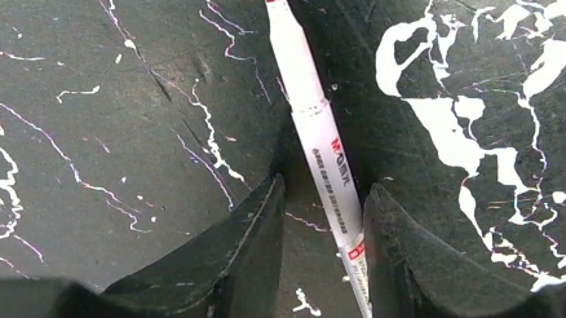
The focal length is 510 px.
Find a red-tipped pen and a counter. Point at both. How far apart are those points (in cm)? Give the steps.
Red-tipped pen: pixel (312, 120), depth ≈ 12.8 cm
Counter: pixel (81, 2), depth ≈ 12.1 cm
Difference in the image plane ≈ 6.2 cm
Depth difference = 12.8 - 12.1 = 0.7 cm
Total distance = √(difference in the image plane² + depth difference²) = √(6.2² + 0.7²) = 6.2 cm
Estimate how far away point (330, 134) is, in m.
0.132
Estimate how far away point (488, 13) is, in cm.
12.0
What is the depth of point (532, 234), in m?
0.157
